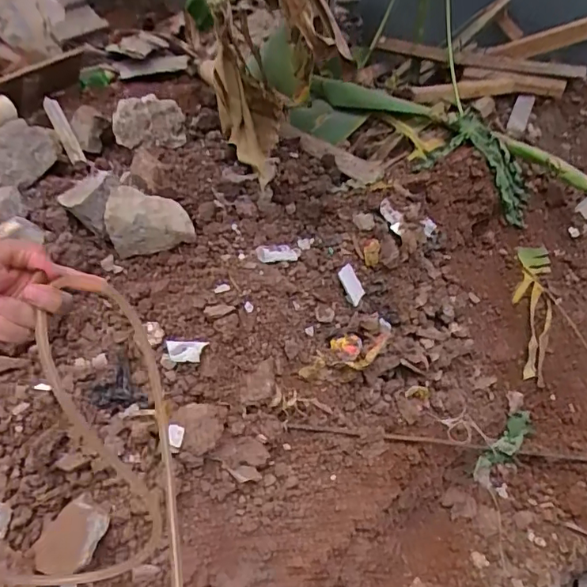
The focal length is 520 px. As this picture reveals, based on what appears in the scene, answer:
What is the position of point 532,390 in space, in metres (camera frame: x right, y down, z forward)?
(0.653, 0.264, 1.427)

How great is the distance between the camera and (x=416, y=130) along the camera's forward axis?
1.554 metres

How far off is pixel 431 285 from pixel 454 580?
0.691 metres

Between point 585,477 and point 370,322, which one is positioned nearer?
point 370,322

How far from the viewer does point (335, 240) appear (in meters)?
1.230

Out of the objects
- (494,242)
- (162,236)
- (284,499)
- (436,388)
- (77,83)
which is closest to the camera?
(284,499)

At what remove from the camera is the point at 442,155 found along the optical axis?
1431mm

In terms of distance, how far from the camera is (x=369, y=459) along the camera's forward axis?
1108mm

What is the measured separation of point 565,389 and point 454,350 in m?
0.392

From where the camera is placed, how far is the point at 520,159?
5.097ft

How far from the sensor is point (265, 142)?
1352 millimetres

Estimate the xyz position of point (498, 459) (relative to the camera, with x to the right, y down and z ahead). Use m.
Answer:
(0.538, 0.434, 1.370)

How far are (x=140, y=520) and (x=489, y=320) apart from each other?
1000 millimetres

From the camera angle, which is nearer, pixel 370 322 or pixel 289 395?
pixel 289 395

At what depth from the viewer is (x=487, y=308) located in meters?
1.426

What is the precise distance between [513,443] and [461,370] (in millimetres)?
244

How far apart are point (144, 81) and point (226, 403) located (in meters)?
1.514

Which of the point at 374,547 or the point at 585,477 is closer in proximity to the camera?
the point at 374,547

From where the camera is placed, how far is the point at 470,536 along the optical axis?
1.286 metres

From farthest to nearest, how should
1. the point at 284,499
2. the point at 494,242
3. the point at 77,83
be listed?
the point at 77,83, the point at 494,242, the point at 284,499

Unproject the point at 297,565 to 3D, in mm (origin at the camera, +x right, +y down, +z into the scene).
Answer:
(8, 518, 998)

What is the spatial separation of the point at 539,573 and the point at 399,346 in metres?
0.659

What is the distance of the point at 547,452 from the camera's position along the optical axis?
4.540 ft
